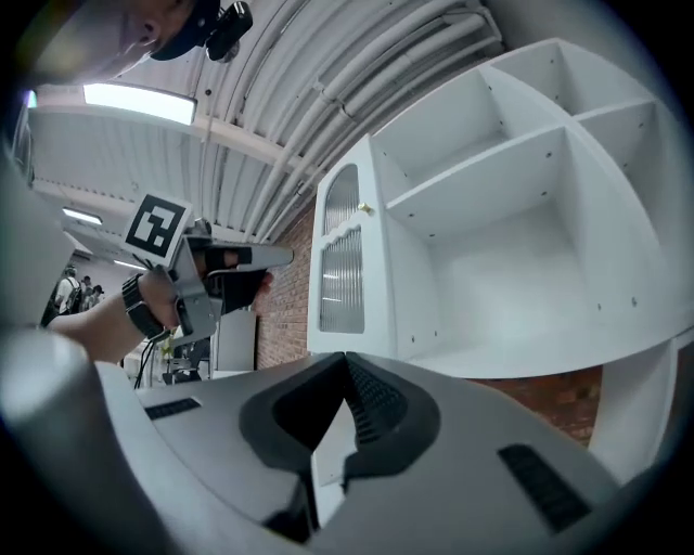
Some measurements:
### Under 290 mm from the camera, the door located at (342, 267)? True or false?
False.

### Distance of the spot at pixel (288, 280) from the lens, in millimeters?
1507

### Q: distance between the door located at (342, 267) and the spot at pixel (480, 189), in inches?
14.2

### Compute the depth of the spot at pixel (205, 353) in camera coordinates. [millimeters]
2000

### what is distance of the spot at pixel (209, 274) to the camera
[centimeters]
14.4

